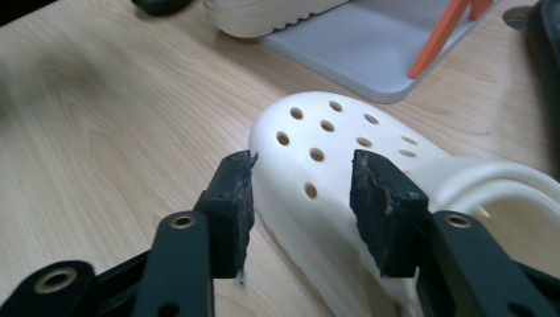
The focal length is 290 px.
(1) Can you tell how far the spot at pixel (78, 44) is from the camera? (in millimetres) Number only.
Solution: 370
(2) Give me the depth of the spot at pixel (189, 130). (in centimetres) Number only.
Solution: 25.9
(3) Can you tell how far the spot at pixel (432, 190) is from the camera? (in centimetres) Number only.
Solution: 8.7
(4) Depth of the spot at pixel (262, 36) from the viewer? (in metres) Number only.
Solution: 0.310
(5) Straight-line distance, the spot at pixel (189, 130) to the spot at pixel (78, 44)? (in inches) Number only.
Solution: 9.6
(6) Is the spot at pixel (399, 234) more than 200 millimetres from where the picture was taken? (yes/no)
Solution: No.
